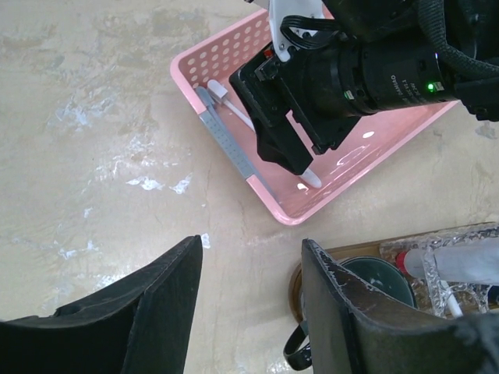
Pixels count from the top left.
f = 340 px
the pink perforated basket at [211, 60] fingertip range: 29.2 cm
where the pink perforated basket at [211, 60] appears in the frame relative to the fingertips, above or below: above
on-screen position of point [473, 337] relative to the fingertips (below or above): below
